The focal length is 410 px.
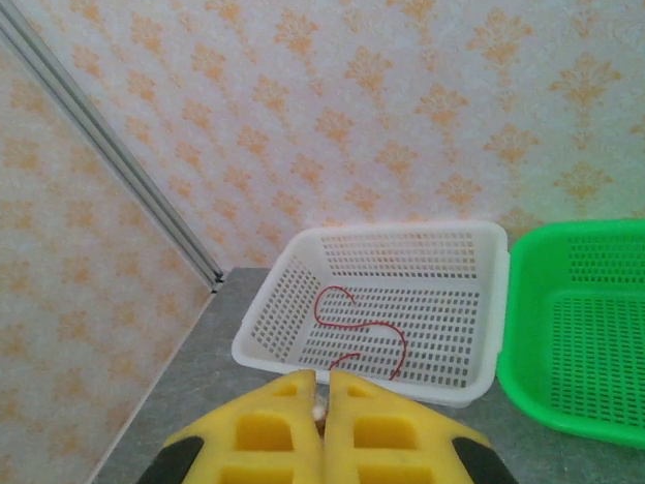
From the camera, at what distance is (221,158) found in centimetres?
66.9

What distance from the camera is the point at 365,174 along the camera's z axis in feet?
1.905

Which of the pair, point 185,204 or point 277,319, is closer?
point 277,319

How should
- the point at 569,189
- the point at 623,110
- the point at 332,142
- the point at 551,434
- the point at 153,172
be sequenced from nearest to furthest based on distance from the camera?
the point at 623,110 → the point at 551,434 → the point at 569,189 → the point at 332,142 → the point at 153,172

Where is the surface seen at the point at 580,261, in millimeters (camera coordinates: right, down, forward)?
(334, 25, 516)

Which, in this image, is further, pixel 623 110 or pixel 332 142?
pixel 332 142

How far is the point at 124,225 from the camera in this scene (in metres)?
0.762

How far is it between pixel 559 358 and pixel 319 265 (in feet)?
1.269

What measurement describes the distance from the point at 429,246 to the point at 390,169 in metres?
0.137

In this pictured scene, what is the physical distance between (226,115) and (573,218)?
0.493m

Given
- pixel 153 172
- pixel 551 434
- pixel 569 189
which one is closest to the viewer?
pixel 551 434

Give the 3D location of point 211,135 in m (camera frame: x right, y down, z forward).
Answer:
(-0.176, -0.168, 0.639)

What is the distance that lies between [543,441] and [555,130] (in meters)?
0.339

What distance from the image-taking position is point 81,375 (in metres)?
0.691

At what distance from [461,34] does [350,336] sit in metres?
0.431

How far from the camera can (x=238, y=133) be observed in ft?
2.016

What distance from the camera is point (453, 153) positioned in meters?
0.504

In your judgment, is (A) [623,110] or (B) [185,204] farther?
(B) [185,204]

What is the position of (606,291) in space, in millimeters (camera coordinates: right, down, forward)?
(370, 64, 518)

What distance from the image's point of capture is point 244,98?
563 millimetres

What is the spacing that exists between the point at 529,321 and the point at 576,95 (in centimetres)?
25.8

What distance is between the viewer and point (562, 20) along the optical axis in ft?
1.193

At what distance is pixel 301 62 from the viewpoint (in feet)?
1.612
